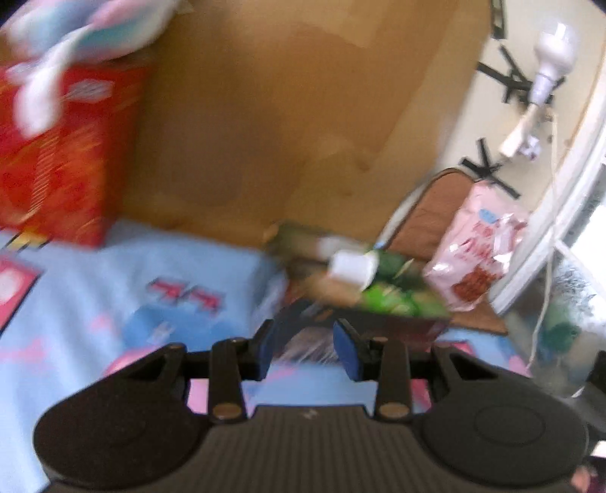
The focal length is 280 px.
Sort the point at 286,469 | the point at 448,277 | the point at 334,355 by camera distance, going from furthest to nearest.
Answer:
the point at 448,277
the point at 334,355
the point at 286,469

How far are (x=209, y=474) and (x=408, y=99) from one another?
399 millimetres

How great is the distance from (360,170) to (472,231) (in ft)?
0.666

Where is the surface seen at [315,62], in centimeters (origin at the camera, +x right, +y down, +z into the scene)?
(0.6, -23.0, 27.0)

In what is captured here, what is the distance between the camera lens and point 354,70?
28.1 cm

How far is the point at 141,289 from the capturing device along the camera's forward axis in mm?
240

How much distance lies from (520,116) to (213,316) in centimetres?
59.2

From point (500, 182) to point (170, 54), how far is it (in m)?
0.590

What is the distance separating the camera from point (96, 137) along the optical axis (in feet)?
0.588

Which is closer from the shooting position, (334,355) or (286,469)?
(286,469)

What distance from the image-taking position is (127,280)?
0.788 feet

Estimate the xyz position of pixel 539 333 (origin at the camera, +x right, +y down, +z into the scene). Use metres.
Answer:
(0.576, 0.184, 0.516)

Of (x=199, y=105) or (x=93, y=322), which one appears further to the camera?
(x=199, y=105)

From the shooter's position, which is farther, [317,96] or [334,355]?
[317,96]

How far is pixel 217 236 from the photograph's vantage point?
377 millimetres

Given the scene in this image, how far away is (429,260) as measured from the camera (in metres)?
0.496

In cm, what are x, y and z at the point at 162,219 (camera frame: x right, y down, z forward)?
(-20.1, -5.6, 34.6)

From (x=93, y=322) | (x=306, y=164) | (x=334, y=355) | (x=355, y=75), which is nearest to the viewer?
(x=93, y=322)

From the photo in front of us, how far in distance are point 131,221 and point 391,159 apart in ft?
1.200

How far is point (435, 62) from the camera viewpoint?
279 millimetres

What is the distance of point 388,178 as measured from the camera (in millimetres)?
396

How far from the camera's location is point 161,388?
0.208 ft

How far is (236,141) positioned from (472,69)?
36.0 centimetres
